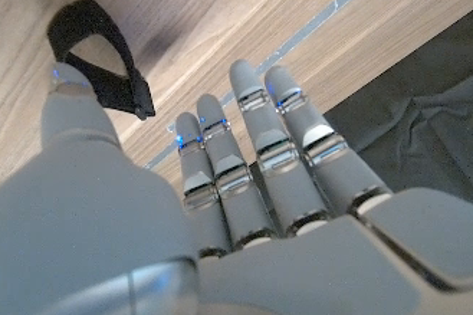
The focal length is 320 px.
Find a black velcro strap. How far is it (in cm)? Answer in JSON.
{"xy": [84, 20], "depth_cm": 16.2}
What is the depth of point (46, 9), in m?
0.163
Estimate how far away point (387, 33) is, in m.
0.379
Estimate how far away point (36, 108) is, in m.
0.220
